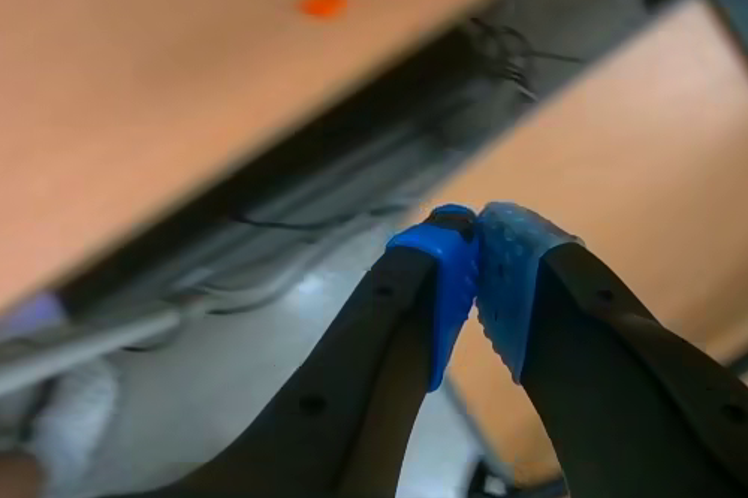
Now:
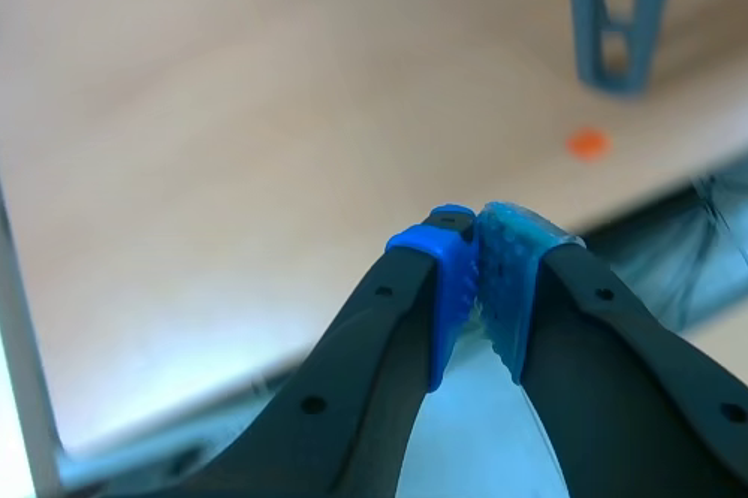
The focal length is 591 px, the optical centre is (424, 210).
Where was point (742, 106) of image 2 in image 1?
out of view
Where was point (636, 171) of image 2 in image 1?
[375, 25]
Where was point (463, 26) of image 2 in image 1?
out of view
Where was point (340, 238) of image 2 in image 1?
[70, 143]
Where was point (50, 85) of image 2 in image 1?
out of view
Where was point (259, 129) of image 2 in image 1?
out of view
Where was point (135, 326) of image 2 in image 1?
out of view
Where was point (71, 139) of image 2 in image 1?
out of view
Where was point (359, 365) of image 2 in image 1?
on the gripper
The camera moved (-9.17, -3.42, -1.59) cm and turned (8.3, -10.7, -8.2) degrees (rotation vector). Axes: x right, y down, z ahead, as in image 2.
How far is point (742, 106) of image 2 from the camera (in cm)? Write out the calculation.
Match in image 1: out of view, so can't triangulate
Depth ~ 39.1 cm
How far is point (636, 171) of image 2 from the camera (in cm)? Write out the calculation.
Match in image 1: (375, 25)
Lens distortion: small
With the camera's turn undone = (375, 25) rotated by (-8.3, 10.7, 8.2) degrees = (505, 118)
Disparity in x = 505 - 636 = -131 px
Pixels from centre = 505 - 424 = 81 px
Depth = (focal length * move right - pixels from centre * move ahead) / disparity = (591 * (-9.17) - 81 * (-1.59)) / (-131) = (-5419.47 - (-128.79)) / (-131) = -5290.68 / (-131) = 40.4 cm
